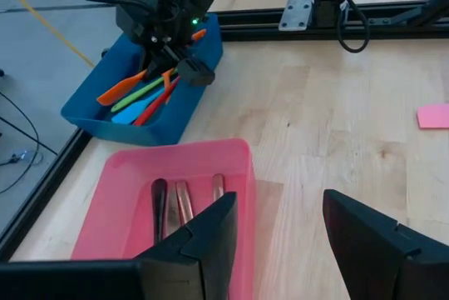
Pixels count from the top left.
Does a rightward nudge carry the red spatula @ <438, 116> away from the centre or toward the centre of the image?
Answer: away from the centre
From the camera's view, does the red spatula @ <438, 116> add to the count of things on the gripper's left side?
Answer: no
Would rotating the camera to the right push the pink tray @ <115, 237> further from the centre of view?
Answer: yes
